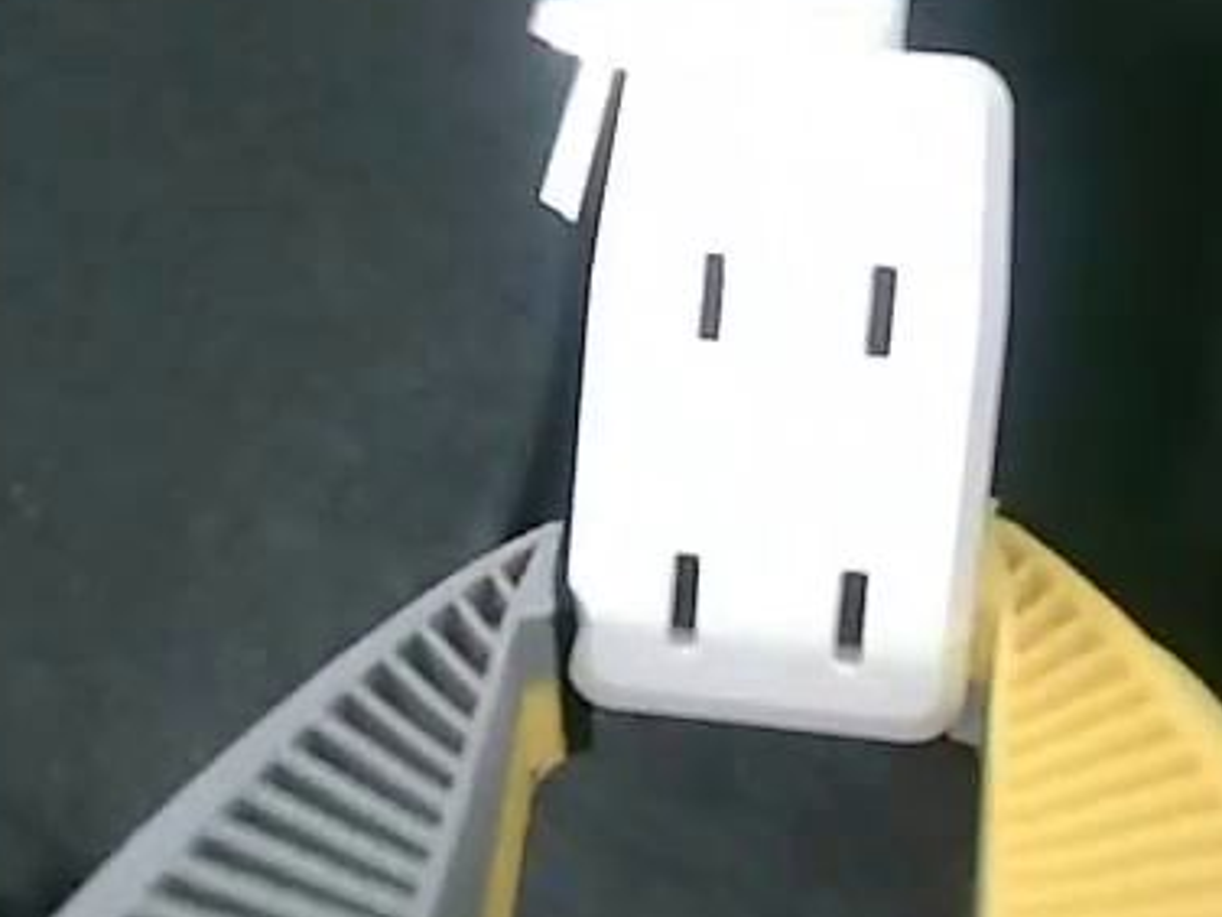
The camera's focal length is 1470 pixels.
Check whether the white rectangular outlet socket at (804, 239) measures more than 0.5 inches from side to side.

Yep

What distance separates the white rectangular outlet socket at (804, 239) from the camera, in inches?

4.0 inches

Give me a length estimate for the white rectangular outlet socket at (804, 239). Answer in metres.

0.047 metres

